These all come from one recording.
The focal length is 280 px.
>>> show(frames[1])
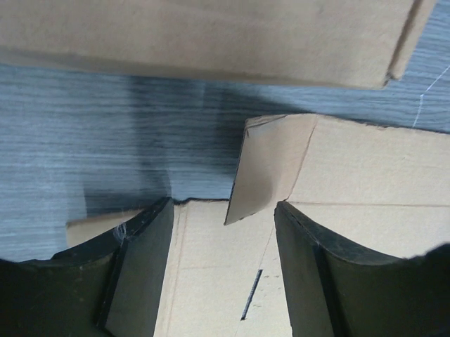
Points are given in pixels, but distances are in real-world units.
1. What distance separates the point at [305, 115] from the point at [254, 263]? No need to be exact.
About 111mm apart.
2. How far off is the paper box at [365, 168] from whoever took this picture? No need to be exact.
Roughly 184mm from the viewpoint.
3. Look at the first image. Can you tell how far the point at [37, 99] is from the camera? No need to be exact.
It's about 115mm away.
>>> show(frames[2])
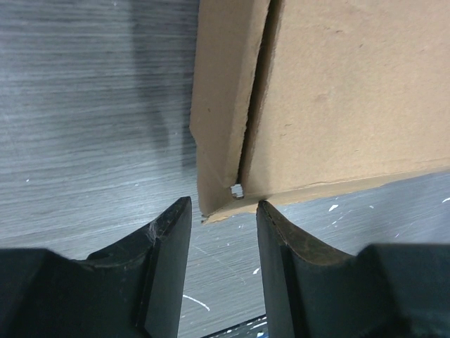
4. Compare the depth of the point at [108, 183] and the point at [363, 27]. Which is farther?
The point at [108, 183] lies farther out.
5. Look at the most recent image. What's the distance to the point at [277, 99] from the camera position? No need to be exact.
The depth is 108mm.
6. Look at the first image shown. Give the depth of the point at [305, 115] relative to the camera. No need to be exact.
It's about 151mm away.
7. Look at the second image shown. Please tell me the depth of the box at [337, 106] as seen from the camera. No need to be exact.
Roughly 121mm.
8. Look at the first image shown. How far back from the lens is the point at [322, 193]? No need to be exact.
Approximately 184mm.
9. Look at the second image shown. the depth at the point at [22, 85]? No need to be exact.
Estimated at 123mm.
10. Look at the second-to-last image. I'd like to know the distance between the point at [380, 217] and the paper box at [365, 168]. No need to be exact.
Around 55mm.
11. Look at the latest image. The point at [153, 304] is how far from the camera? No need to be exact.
Close to 75mm.
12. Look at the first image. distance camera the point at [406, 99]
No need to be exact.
Around 166mm.
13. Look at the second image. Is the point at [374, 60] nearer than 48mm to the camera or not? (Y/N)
N.
